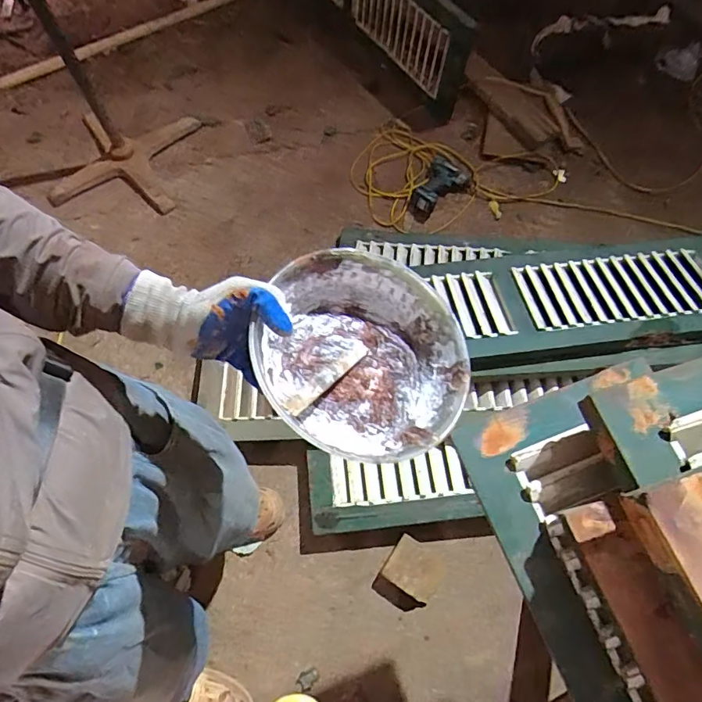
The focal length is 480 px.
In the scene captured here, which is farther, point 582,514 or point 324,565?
point 324,565

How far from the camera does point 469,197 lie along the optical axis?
5.206 feet

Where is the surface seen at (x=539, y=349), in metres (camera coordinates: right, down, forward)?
(0.464, -0.003, 1.188)

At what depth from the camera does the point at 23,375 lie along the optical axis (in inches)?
13.17

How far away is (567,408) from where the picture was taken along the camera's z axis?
61.1cm

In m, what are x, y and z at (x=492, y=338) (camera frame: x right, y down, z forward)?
(0.353, -0.032, 1.204)

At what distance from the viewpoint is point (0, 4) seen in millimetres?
1829

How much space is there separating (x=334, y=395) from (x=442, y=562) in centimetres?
86.9

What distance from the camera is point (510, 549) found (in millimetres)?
558

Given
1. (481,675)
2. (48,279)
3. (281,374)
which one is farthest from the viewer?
(481,675)

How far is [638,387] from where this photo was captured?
534mm

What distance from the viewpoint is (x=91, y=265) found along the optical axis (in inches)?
15.16

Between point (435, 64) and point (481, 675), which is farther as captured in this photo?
point (435, 64)

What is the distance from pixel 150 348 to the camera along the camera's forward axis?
1.311m

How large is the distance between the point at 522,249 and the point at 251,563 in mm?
1140

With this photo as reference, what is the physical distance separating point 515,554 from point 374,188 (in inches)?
49.84

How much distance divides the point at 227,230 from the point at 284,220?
0.603ft

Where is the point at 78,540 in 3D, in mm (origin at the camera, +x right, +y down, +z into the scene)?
(-203, 141, 358)

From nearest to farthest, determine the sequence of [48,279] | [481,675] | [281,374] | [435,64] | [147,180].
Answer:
[48,279], [281,374], [481,675], [147,180], [435,64]

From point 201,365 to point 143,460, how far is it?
2.732 feet

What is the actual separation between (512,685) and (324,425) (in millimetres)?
1038

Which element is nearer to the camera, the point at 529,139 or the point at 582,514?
the point at 582,514

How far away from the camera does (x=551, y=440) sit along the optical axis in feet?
1.959
